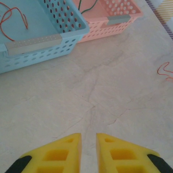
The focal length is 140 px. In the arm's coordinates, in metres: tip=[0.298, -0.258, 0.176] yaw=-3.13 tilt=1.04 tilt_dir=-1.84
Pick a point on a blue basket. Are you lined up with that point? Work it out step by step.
Blue basket: at (34, 43)
Going straight down, the gripper lands at: (44, 156)
Error right in the image ~ -0.050 m
Error up in the image ~ 0.129 m
Image right, in the arm's axes = (cos(yaw), sin(yaw)) = (cos(-3.13), sin(-3.13)) = (-1.000, -0.012)
Image up, in the arm's axes = (-sin(yaw), cos(yaw)) = (0.012, -1.000)
Move = error right * image right + error up * image up = -0.050 * (-1.000, -0.012) + 0.129 * (0.012, -1.000) = (0.052, -0.128) m
Goal = tip + move = (0.298, -0.258) + (0.052, -0.128) = (0.350, -0.386) m
Length of the move = sqrt(0.052**2 + (-0.128)**2) = 0.138 m
Lined up (within 0.02 m)? 0.138 >= 0.02, so no
